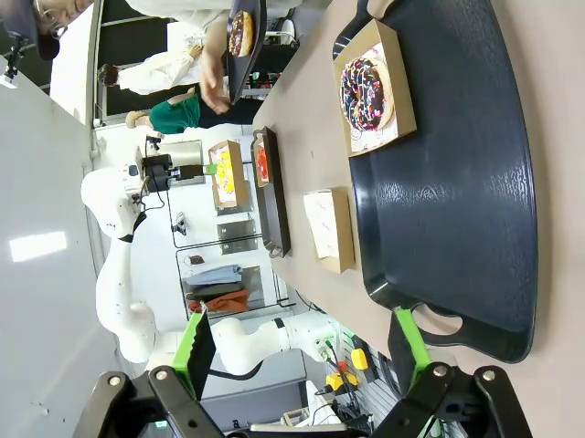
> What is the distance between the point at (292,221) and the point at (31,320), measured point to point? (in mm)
About 2361 mm.
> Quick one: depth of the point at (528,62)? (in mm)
About 189 mm.
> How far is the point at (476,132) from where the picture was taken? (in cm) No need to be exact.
About 26 cm.
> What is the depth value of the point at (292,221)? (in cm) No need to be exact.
About 87 cm.
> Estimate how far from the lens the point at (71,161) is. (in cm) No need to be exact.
About 309 cm.
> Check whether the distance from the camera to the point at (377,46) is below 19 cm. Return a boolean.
False
